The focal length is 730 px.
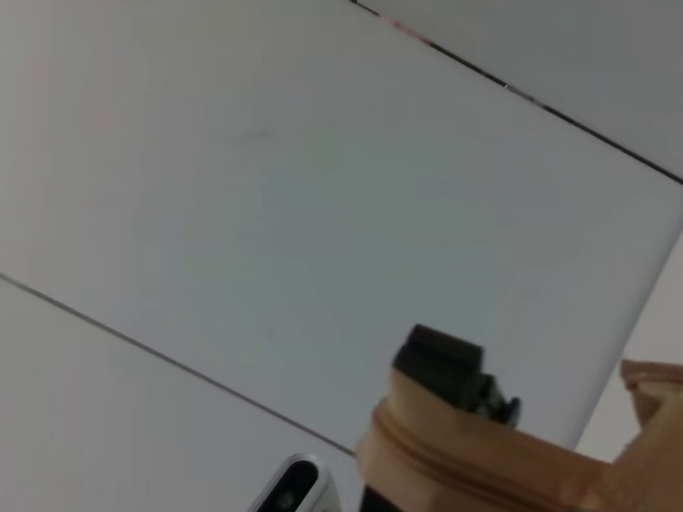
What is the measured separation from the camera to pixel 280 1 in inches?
30.17

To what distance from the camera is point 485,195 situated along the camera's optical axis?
2.517ft

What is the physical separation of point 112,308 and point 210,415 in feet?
0.470

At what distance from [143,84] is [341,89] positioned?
20.0 cm

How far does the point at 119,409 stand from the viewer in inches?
28.37

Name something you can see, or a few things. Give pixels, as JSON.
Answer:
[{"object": "zipper", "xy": [485, 474]}]

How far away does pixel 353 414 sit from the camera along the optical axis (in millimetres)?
739

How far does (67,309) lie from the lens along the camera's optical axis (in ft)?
2.380

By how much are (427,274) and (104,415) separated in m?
0.349

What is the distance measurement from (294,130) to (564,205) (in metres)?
0.293

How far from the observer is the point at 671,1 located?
1.878 feet

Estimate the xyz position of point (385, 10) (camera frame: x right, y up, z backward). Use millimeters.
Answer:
(45, 254, -768)

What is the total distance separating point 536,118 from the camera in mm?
780

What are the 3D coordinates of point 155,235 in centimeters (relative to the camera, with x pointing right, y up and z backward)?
(-18.5, 2.0, -73.7)

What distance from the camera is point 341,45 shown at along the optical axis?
2.520ft
